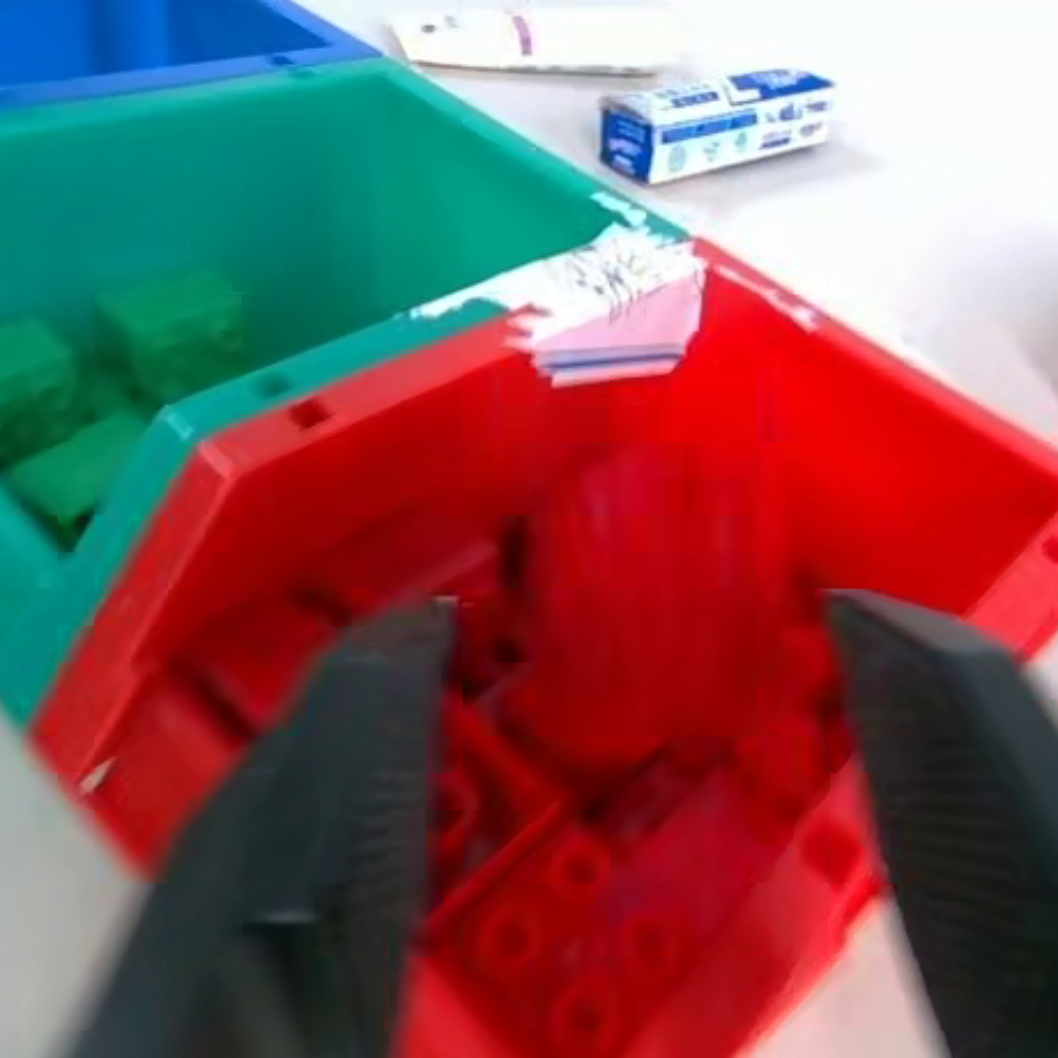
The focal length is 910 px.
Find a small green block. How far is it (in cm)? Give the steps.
Position in the image: (173, 327)
Endpoints: (119, 354), (241, 315)
Span in pixels = √((241 − 119)² + (354 − 315)²) = 128 px
Physical span ≈ 3.3 cm
Distance from the camera = focal length × physical span / span in pixels = 910 × 3.3 / 128 = 23.5 cm
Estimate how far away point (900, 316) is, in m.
0.386
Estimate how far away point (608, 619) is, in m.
0.173
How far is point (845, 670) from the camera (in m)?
0.094
